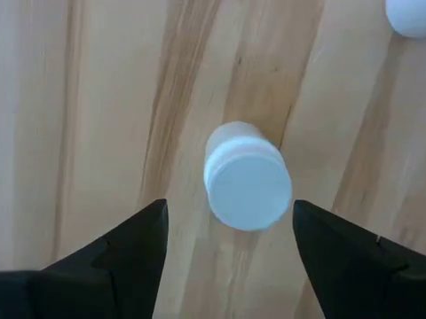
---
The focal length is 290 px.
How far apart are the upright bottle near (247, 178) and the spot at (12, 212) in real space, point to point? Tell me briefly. 7.0 in
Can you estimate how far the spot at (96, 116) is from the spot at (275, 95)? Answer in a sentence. That's roughly 4.6 in.
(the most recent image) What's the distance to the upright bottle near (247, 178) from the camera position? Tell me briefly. Around 5.1 in.
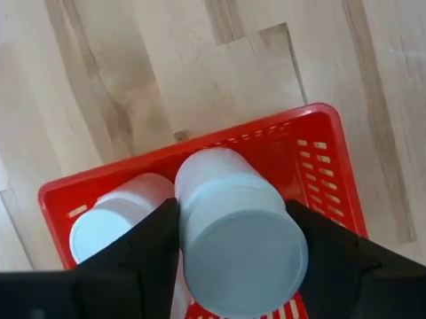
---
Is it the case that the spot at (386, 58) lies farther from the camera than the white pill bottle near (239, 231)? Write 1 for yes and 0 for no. 1
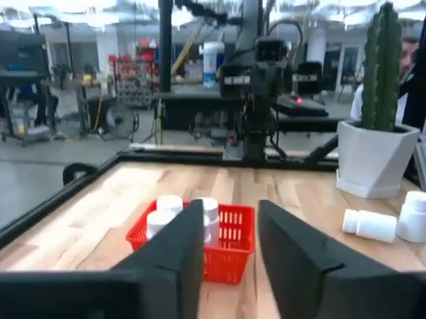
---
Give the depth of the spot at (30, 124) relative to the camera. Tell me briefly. Estimated at 137.7 in.
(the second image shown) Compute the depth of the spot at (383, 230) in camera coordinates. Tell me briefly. Around 7.4 in.
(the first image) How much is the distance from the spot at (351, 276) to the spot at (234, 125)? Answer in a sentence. I'd say 4.9 in.
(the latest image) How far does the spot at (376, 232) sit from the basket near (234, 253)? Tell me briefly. Best guess: 9.4 in.
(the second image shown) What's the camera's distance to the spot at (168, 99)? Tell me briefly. Maybe 7.5 in.
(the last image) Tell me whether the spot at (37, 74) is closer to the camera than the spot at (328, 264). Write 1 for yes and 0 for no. 0
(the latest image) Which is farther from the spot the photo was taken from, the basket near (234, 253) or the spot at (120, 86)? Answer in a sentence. The spot at (120, 86), it's more distant.
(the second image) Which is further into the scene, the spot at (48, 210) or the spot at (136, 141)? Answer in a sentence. The spot at (136, 141) is further away.
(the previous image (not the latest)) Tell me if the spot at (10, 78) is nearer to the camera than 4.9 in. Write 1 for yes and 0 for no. 0
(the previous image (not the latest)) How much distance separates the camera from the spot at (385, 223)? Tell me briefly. Roughly 7.4 in from the viewpoint.
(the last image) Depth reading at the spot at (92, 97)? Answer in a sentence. That's 137.1 in.
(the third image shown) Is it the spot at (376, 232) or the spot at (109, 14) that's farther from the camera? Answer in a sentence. I'd go with the spot at (109, 14).
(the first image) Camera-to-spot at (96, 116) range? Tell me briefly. 7.3 in from the camera.
